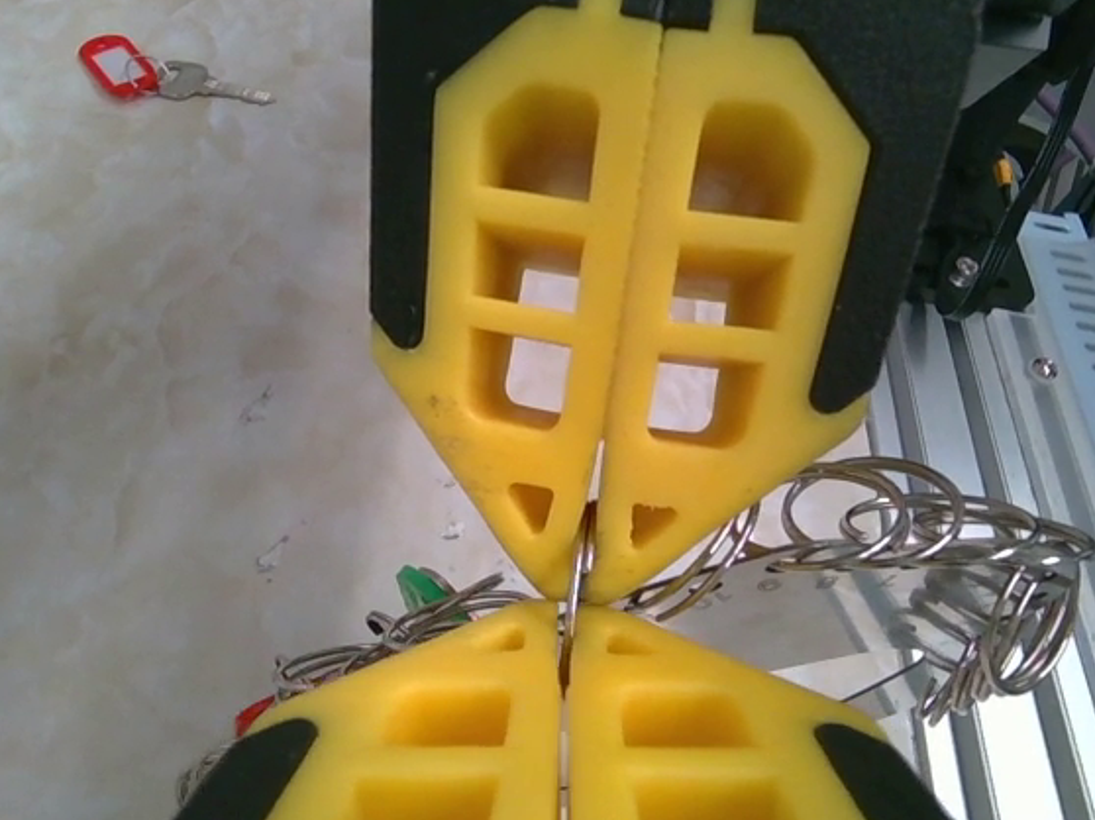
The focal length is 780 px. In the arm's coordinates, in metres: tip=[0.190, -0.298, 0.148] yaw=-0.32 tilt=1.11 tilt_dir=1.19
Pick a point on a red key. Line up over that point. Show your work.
Red key: at (142, 71)
Going straight down, the gripper lands at: (491, 803)
Offset right in the image ≈ -0.174 m
Offset up in the image ≈ 0.275 m
Image right, in the arm's axes = (cos(yaw), sin(yaw)) = (cos(-0.32), sin(-0.32)) = (0.949, -0.315)
Image up, in the arm's axes = (-sin(yaw), cos(yaw)) = (0.315, 0.949)
Move = offset right × image right + offset up × image up = -0.174 × (0.949, -0.315) + 0.275 × (0.315, 0.949) = (-0.079, 0.316) m
Target = tip + move = (0.190, -0.298) + (-0.079, 0.316) = (0.111, 0.018) m
Distance to move = √((-0.079)² + 0.316²) = 0.326 m
Lined up to begin with (within 0.02 m)? 0.326 ≥ 0.02, so no
